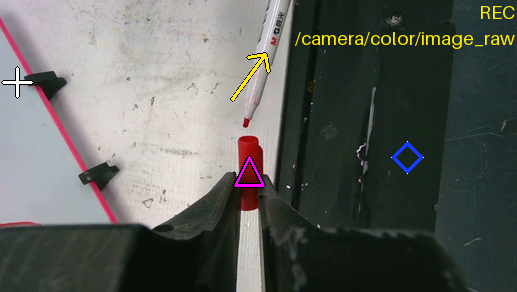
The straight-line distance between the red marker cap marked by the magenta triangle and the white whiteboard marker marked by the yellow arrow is 0.06 m.
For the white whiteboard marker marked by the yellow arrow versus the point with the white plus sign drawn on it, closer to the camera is the white whiteboard marker marked by the yellow arrow.
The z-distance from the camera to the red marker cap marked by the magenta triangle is 0.14 m.
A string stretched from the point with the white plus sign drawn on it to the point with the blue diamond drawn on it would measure 0.44 m.
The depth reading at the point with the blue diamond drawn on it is 0.26 m.
